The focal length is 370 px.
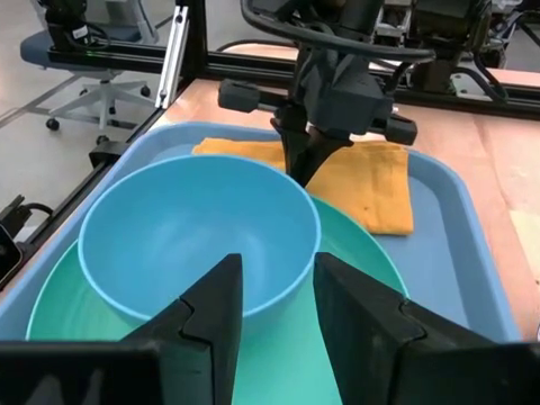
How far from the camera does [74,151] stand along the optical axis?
6.074 ft

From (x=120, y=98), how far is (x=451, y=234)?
2.205 m

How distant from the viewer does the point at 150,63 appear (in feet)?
1.963

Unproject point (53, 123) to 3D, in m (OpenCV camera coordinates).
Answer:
(-1.256, -0.460, 2.001)

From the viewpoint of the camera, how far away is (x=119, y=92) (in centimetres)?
211.2

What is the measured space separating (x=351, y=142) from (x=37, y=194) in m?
1.678

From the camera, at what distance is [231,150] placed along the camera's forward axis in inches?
16.54

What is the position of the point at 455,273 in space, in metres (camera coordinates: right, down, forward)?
(0.154, 0.060, 0.316)

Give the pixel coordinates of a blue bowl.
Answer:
(200,243)

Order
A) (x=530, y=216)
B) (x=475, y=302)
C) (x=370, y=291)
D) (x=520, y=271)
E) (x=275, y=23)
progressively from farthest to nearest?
(x=530, y=216)
(x=520, y=271)
(x=475, y=302)
(x=275, y=23)
(x=370, y=291)

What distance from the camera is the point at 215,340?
0.196ft

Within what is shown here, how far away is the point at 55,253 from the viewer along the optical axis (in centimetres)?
29.6

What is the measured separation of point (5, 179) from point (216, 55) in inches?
62.70

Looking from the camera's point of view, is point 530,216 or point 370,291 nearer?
point 370,291

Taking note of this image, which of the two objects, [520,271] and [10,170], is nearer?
[520,271]

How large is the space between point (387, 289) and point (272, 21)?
21.8 cm

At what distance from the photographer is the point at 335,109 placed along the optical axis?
0.285 meters

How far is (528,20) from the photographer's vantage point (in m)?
3.666
